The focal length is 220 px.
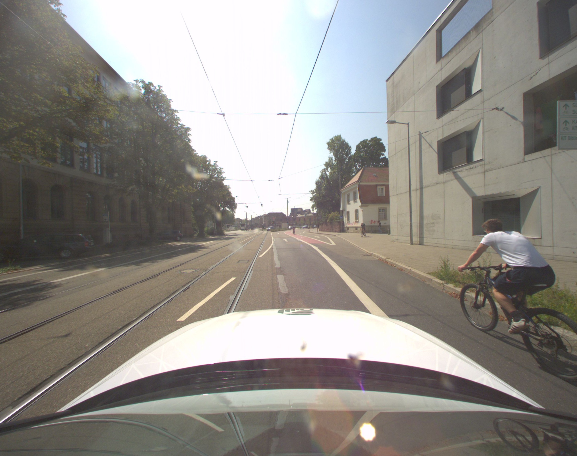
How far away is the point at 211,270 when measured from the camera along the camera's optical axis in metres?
7.37

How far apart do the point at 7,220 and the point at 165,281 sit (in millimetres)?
18060

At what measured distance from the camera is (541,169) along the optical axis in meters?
8.03

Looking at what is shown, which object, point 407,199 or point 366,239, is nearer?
point 407,199

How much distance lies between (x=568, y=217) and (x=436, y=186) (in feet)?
20.5

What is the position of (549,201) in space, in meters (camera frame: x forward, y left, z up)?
(7.85, -9.34, 0.91)

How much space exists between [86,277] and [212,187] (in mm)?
30945

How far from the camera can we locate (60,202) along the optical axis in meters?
18.9

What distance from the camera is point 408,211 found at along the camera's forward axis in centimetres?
1602

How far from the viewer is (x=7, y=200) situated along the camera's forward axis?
14735 millimetres

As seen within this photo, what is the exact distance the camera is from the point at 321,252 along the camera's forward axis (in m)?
12.9

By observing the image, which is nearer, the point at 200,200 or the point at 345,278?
the point at 345,278

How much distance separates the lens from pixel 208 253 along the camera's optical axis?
40.9 ft

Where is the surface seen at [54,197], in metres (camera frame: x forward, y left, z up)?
(18.28, 20.17, 2.43)

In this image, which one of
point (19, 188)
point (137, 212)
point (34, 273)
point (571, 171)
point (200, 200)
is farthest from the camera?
point (200, 200)

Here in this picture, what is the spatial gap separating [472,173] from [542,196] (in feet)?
10.5

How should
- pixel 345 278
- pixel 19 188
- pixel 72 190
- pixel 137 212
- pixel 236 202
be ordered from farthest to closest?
1. pixel 236 202
2. pixel 137 212
3. pixel 72 190
4. pixel 19 188
5. pixel 345 278

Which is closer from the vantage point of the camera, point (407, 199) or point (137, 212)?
point (407, 199)

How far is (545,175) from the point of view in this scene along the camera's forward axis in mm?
7934

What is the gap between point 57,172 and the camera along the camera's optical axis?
18.2m

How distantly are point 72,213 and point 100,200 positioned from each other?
12.2ft

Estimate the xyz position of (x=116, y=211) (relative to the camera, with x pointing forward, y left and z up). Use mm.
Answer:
(25066, 20498, 1744)

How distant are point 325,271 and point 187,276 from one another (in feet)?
14.5
